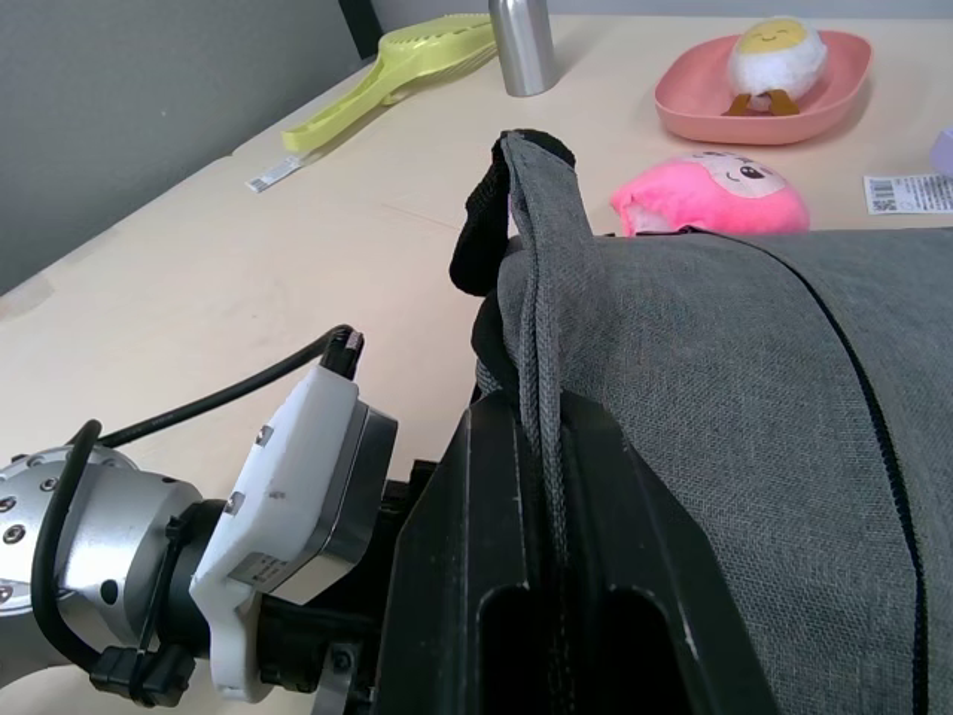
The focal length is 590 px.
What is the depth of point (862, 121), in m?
0.40
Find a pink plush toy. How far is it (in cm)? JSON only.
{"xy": [714, 192], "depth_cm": 32.5}
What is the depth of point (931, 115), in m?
0.39
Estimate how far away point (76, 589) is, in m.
0.17
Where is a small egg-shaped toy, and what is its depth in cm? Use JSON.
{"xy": [775, 55], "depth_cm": 43.1}
